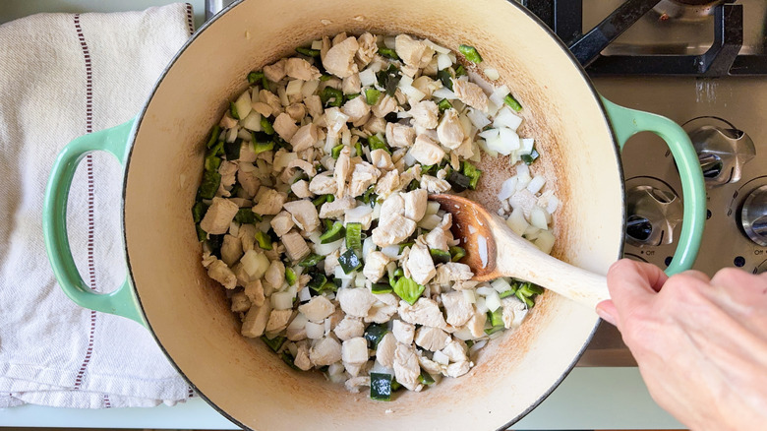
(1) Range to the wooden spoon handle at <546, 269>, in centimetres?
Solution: 40
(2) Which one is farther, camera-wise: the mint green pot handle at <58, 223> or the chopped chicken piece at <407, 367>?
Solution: chopped chicken piece
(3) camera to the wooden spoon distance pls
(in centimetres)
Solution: 42
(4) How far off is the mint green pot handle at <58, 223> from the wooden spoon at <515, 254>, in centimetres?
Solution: 25
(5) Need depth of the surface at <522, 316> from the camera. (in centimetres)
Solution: 46
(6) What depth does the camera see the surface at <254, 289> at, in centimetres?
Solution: 46
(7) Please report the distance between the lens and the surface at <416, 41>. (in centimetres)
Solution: 46
